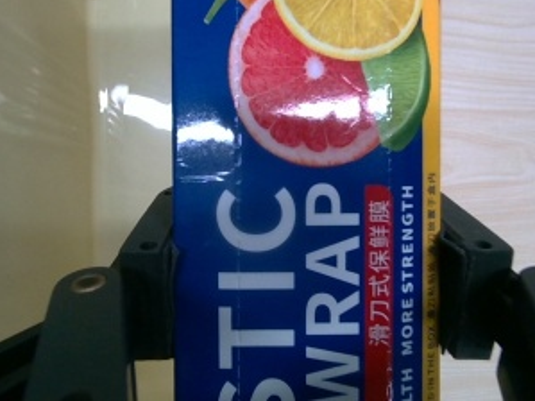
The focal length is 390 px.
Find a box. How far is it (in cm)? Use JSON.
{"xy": [306, 49], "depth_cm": 7.9}
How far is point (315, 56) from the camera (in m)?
0.079
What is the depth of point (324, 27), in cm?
7.9
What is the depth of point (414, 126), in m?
0.079
